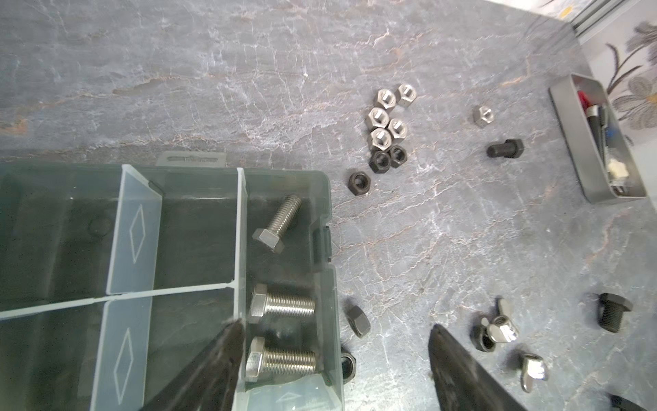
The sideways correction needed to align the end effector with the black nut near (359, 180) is 1.1 inches to the right.
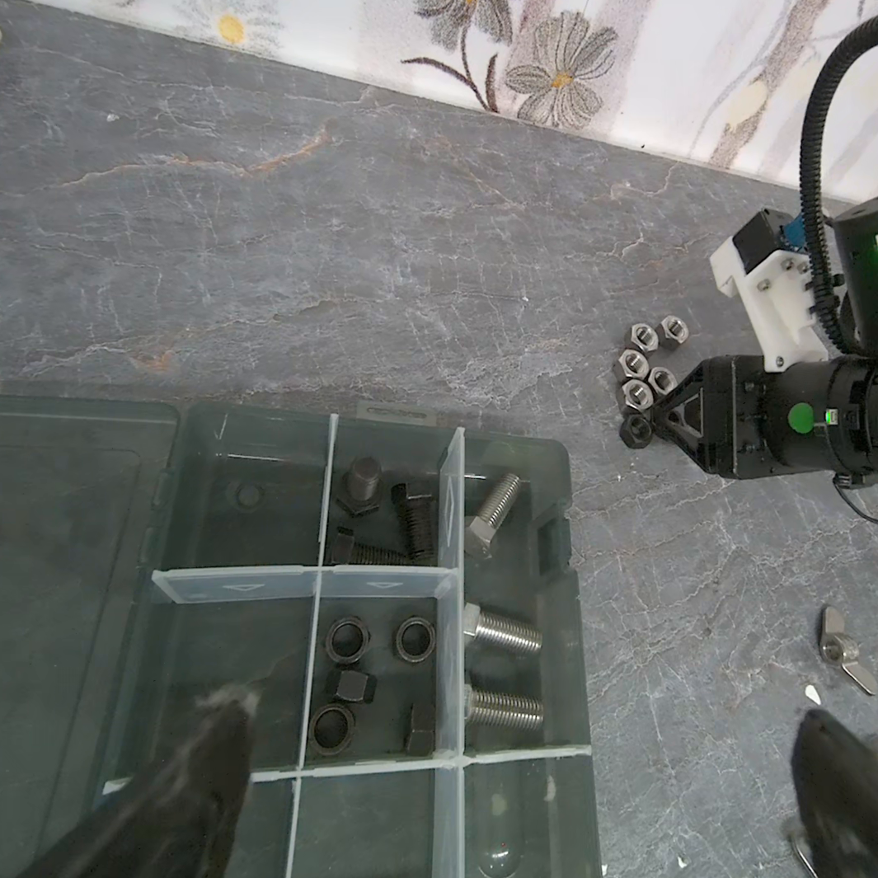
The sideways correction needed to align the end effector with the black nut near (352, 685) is 3.0 inches to the left.
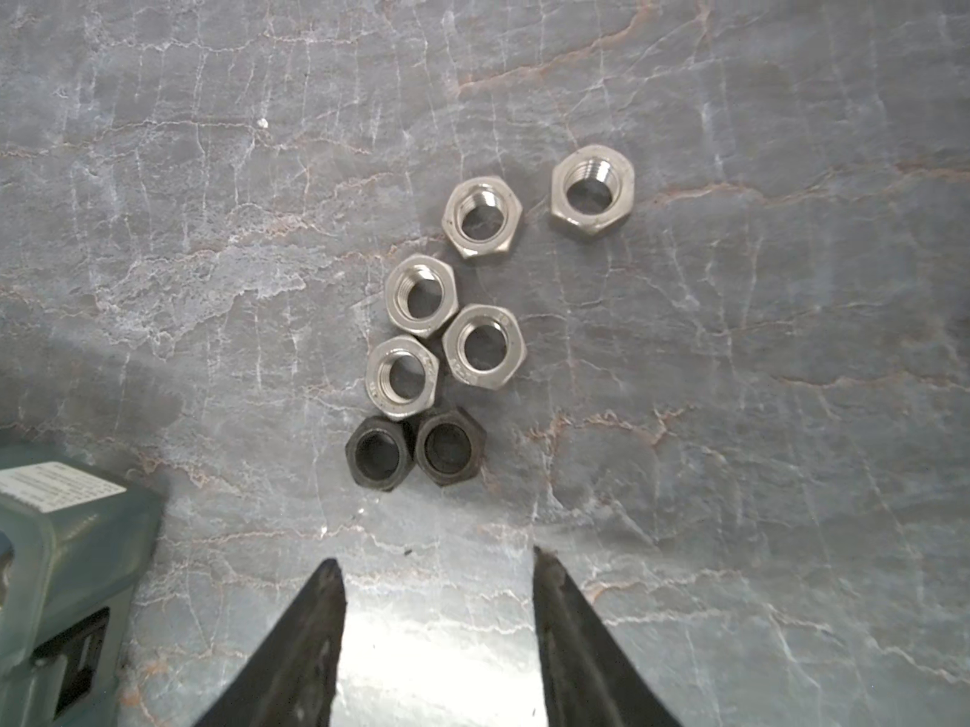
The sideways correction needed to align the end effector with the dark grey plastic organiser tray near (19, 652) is 4.5 inches to the left.
